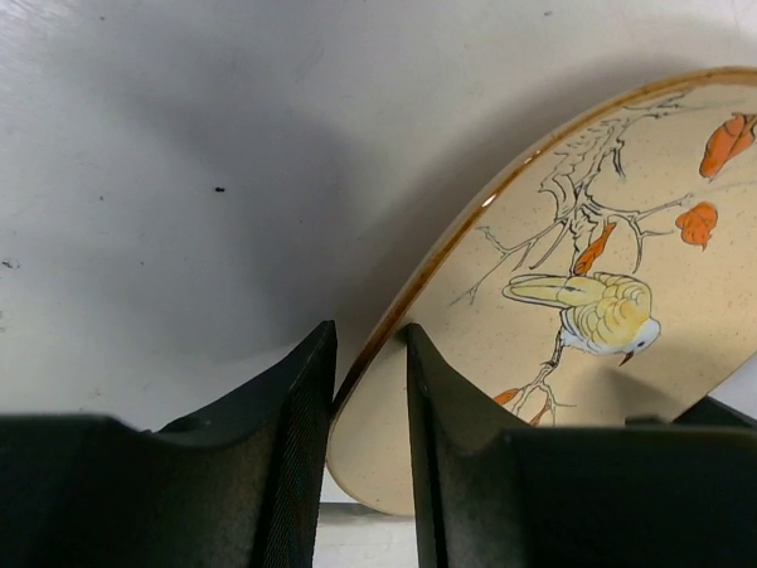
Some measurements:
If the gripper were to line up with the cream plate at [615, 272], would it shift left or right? right
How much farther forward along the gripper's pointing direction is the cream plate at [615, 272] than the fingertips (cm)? around 2.0 centimeters
